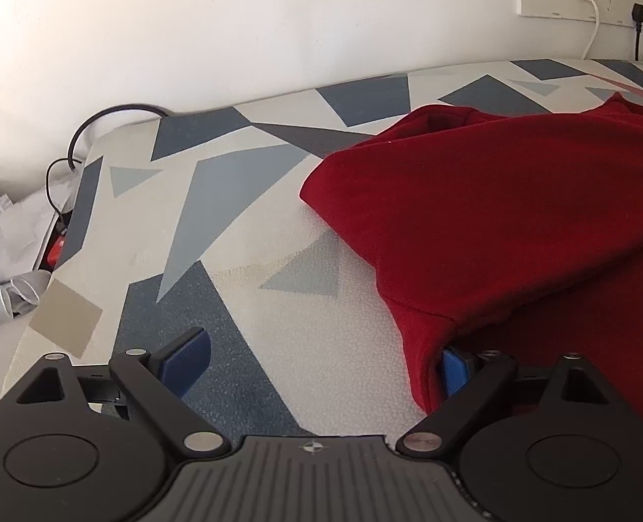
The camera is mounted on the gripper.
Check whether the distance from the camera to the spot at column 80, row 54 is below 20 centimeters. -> No
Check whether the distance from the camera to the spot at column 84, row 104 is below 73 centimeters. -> Yes
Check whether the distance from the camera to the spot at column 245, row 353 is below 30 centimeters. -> Yes
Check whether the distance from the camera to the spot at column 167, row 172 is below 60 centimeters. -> Yes
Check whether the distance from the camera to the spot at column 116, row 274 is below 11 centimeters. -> No
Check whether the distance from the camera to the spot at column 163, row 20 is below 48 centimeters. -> Yes
